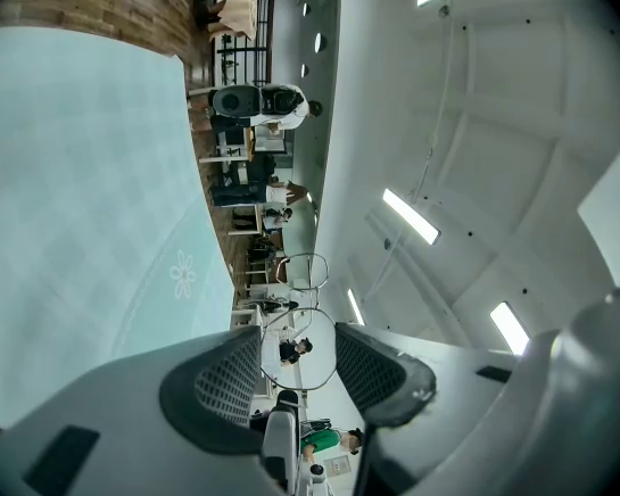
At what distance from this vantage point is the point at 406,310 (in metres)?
3.199

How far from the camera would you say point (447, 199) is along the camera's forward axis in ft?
7.569

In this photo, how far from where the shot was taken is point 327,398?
3494 millimetres

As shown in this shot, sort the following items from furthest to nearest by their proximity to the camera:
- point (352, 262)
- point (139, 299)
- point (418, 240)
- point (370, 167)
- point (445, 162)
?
point (352, 262)
point (370, 167)
point (418, 240)
point (445, 162)
point (139, 299)

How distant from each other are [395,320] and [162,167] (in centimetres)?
429.6

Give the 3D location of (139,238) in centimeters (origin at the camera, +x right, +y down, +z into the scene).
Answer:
(-35.2, -1.8, 26.0)

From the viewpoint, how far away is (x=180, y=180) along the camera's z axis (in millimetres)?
424

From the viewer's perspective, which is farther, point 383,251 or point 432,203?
point 383,251

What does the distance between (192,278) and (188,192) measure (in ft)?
0.957

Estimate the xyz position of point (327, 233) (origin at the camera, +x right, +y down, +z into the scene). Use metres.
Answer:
(0.436, -0.362, 4.352)

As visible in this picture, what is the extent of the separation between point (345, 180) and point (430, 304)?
2.847 metres

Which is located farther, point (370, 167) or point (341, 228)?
point (341, 228)

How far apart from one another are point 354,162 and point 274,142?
192.2 cm

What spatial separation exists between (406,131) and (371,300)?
3969mm

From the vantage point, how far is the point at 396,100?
2527 millimetres

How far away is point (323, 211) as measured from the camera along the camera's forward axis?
3.892m

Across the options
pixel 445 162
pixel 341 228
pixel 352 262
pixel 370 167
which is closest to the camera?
pixel 445 162

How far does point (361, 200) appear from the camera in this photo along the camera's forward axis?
12.652 ft

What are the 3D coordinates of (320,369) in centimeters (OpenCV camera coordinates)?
(30.9, 312.9, 393.5)

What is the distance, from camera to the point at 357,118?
2719 millimetres

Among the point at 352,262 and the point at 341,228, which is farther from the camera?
the point at 352,262

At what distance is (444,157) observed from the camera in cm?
224.4

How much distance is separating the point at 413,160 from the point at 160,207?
375.5 cm
